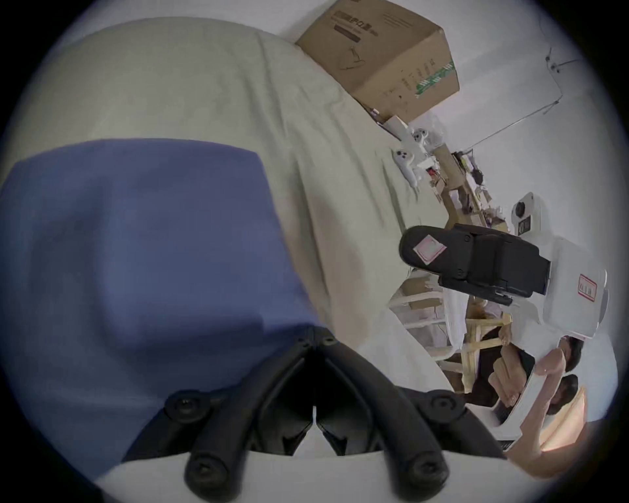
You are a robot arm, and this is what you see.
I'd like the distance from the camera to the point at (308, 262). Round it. 6 in.
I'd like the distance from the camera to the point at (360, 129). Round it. 15 in.
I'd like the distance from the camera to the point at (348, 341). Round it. 6 in.
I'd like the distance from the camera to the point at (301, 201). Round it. 7 in.
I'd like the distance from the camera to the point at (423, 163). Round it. 29 in.
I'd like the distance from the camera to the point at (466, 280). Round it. 4 in.
